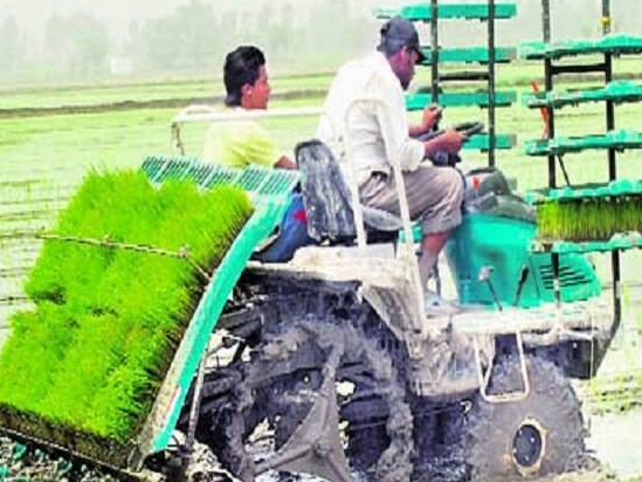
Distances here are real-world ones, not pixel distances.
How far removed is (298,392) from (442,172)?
3.98ft

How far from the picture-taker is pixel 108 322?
789 centimetres

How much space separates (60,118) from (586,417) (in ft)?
96.7

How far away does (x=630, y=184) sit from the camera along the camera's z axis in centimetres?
824

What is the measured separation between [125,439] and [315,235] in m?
1.27

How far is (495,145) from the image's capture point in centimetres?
940

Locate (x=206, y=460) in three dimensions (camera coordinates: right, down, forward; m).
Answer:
(-0.49, 0.93, 8.30)

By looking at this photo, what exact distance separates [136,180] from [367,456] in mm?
1558

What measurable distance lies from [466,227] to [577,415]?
1.01 meters

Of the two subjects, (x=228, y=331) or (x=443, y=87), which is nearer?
(x=228, y=331)

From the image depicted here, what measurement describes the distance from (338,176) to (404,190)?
32 cm

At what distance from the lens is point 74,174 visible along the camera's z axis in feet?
79.9

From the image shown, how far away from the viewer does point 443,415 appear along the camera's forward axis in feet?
28.2

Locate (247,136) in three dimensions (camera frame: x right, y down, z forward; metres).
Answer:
(-0.32, -0.45, 8.48)

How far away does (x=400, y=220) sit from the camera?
8.28m

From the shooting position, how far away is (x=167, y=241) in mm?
7866

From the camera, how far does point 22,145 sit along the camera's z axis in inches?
1211

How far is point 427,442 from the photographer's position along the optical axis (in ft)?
28.3

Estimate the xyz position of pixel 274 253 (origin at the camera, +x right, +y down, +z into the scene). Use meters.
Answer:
(-0.20, 0.05, 8.29)

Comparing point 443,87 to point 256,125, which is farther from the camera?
point 443,87
